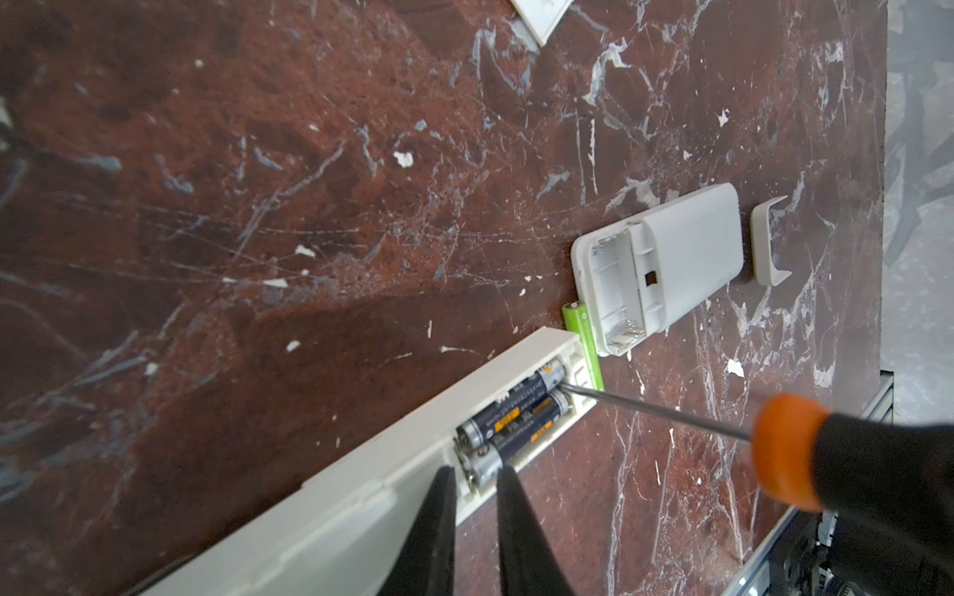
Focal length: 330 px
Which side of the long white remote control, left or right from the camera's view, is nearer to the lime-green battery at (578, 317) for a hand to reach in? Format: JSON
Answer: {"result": "right"}
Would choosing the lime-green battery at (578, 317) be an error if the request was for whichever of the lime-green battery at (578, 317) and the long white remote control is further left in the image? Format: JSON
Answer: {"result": "yes"}
